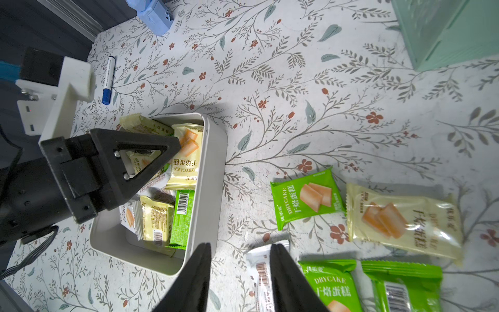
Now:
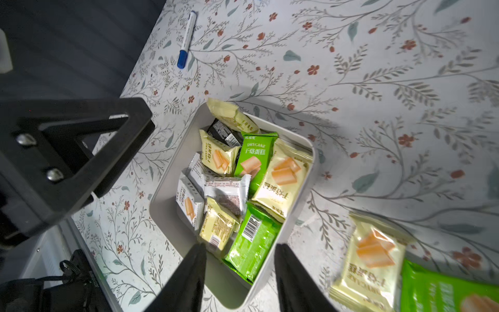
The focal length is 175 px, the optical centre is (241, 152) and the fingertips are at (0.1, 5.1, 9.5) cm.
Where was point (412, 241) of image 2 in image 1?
[276, 170]
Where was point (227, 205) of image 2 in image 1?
[162, 198]
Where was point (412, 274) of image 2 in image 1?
[273, 189]
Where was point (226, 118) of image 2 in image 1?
[137, 127]
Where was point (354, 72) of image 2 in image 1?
[227, 69]
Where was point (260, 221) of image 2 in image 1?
[188, 193]
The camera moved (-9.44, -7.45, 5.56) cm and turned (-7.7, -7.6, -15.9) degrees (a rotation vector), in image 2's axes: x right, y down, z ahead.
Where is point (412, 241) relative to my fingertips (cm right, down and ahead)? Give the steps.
In image 1: (276, 170)
Lens distortion: small
Without the rotation = (276, 170) rotated by (7.7, 7.6, 15.9) degrees = (297, 159)
Parallax in x = 297 − 412 = -115 px
Pixels from centre = 297 − 241 = 56 px
Depth = (focal length × move right − pixels from centre × move ahead) ÷ parallax = (175 × (-9.44) − 56 × 5.56) ÷ (-115) = (-1652 − 311.36) ÷ (-115) = -1963.36 ÷ (-115) = 17.1 cm
Right of the camera ≈ 16.8 cm
Down from the camera ≈ 8.1 cm
From the fingertips = (right, down, depth) − fingertips = (16.8, 8.1, 17.1) − (0.1, 5.1, 9.5) = (16.7, 3.0, 7.6) cm
Between the fingers? no
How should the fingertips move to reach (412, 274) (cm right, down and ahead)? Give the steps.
In image 1: (273, 189)
Lens distortion: small
Without the rotation = (273, 189) rotated by (7.7, 7.6, 15.9) degrees = (288, 177)
Parallax in x = 288 − 412 = -124 px
Pixels from centre = 288 − 241 = 47 px
Depth = (focal length × move right − pixels from centre × move ahead) ÷ parallax = (175 × (-9.44) − 47 × 5.56) ÷ (-124) = (-1652 − 261.32) ÷ (-124) = -1913.32 ÷ (-124) = 15.4 cm
Right of the camera ≈ 15.1 cm
Down from the camera ≈ 10.0 cm
From the fingertips = (right, down, depth) − fingertips = (15.1, 10.0, 15.4) − (0.1, 5.1, 9.5) = (15.0, 4.9, 5.9) cm
Between the fingers? no
